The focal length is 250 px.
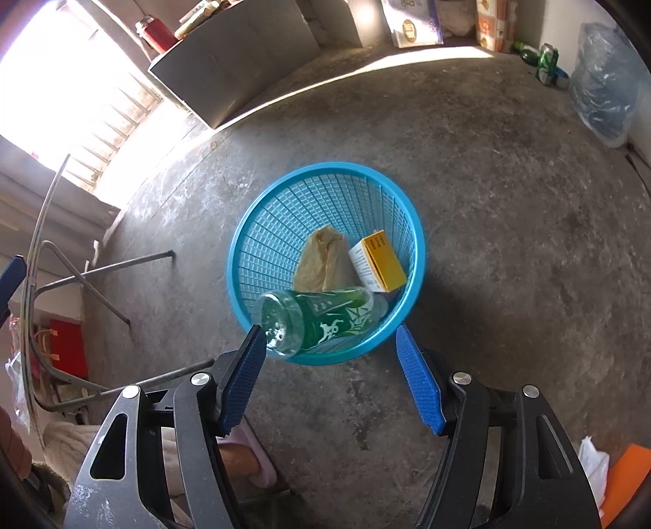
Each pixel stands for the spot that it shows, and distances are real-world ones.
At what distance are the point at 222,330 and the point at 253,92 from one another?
850mm

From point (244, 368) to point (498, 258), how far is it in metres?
0.474

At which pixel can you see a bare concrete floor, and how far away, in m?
(509,252), 0.396 m

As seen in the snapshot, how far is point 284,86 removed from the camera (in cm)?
73.3

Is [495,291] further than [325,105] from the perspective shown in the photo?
No

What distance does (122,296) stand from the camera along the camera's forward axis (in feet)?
2.453

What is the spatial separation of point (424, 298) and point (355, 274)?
0.479 ft

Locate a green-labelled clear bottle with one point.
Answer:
(322, 322)

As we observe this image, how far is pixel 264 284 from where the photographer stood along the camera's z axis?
347 millimetres

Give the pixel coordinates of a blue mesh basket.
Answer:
[261, 228]

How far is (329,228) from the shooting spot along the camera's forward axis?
0.392 meters

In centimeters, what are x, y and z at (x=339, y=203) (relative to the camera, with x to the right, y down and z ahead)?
(1.0, -9.8, 36.7)

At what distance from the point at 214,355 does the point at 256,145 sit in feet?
1.995

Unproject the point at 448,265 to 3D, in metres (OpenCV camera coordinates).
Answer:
(0.214, -0.007, 0.430)

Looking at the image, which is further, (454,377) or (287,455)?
(287,455)

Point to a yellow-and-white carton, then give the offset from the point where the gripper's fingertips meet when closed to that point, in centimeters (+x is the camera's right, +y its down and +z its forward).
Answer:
(379, 261), offset (5.2, -4.5, 15.2)

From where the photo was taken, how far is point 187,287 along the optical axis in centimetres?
61.8

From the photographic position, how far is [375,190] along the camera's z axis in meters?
0.303

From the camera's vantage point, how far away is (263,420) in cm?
46.5

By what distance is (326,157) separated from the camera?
577 millimetres

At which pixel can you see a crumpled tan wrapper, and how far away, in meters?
(322, 261), 0.375 meters

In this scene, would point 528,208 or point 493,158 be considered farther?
point 493,158
